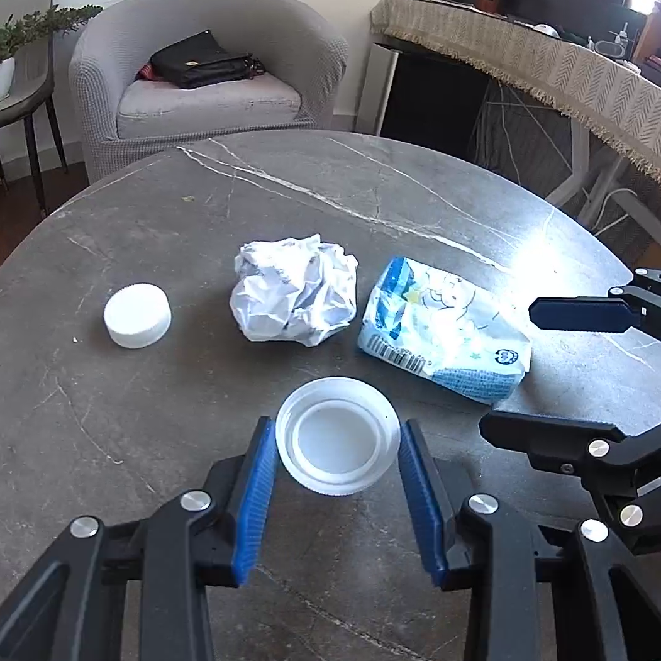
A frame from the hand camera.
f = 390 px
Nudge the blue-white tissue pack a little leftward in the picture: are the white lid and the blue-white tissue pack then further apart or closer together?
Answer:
Closer together
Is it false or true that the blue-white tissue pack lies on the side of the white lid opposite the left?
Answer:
True
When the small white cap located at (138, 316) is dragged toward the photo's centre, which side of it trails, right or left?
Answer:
Left
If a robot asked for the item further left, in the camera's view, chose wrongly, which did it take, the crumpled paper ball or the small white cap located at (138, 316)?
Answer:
The crumpled paper ball
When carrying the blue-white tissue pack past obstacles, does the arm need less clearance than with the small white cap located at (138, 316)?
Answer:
No
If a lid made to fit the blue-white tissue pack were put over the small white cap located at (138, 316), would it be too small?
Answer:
No
